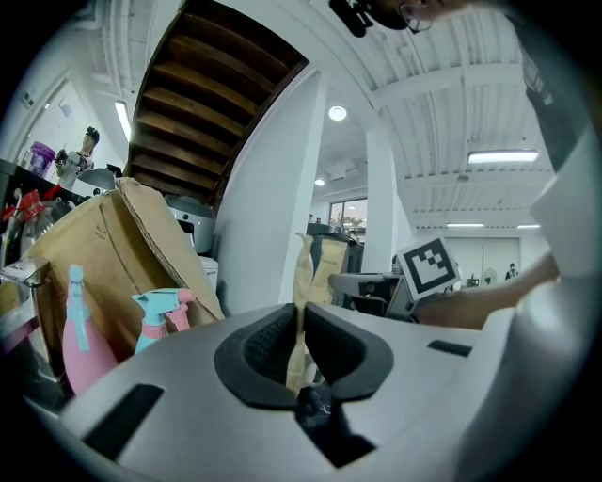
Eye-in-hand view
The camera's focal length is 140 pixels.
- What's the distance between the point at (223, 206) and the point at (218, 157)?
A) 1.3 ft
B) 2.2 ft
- B) 2.2 ft
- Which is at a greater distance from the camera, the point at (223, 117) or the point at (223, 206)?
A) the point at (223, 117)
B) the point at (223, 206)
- B) the point at (223, 206)
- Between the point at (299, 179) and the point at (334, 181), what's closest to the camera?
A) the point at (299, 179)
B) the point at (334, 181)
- A) the point at (299, 179)
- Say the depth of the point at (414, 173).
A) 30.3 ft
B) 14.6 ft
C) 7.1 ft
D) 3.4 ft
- C) 7.1 ft
